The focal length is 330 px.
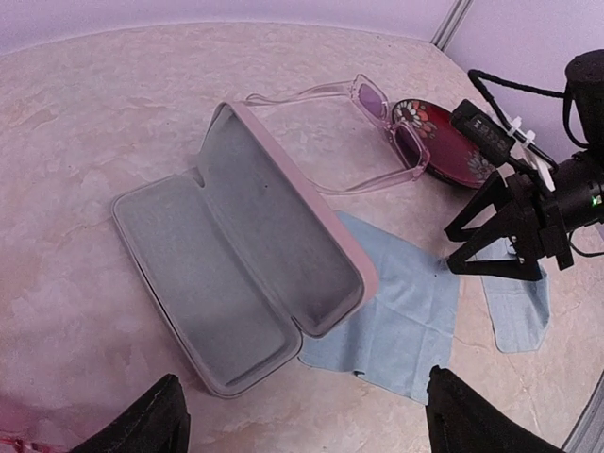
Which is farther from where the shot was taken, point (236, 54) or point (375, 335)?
point (236, 54)

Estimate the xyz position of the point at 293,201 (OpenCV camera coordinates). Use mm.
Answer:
(-6, -15, 194)

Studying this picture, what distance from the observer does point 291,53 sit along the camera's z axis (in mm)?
435

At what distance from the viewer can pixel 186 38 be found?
39.6 cm

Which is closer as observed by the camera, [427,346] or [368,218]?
[427,346]

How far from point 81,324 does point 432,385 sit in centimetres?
20.4

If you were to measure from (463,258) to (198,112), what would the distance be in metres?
0.285

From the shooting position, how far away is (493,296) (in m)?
0.286

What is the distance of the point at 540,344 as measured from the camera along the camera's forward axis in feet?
0.880

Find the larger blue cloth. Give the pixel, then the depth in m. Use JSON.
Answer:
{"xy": [406, 302], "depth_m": 0.256}

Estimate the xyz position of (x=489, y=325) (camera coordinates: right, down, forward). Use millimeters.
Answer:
(172, 90, 266)

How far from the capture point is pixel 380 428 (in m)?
0.193

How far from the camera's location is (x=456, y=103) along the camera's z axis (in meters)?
0.505

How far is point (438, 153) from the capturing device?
1.243 feet

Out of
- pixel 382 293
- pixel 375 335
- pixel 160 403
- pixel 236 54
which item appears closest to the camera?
pixel 160 403

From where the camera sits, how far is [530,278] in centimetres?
22.3

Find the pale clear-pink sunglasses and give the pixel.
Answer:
[377, 121]

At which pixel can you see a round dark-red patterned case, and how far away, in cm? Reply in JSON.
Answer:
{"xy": [443, 146], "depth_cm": 39.2}

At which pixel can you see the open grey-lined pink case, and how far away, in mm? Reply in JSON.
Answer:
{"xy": [236, 263], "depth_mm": 234}

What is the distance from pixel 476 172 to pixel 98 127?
0.432m

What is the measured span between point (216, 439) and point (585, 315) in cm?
44.7
